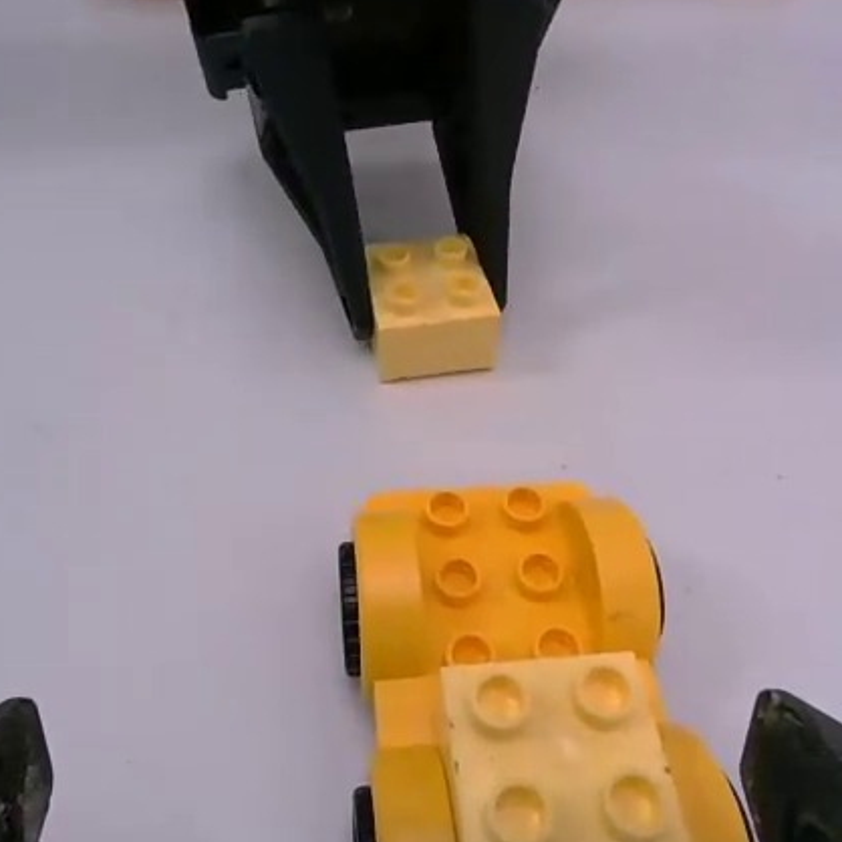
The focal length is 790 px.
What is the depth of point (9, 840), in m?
0.086
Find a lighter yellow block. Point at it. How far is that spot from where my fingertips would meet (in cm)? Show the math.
Where the fingertips would meet: pixel (399, 740), depth ≈ 9.5 cm
Lighter yellow block: pixel (567, 812), depth ≈ 10.9 cm
Forward = object depth - fingertip depth = 10.9 - 9.5 = 1.4 cm
Right of the fingertips ≈ 2.3 cm
Down from the fingertips ≈ 1.5 cm
Total distance = √(forward² + right² + down²) = √(1.4² + 2.3² + 1.5²) = 3.1 cm
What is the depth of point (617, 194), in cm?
27.4
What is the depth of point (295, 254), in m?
0.249
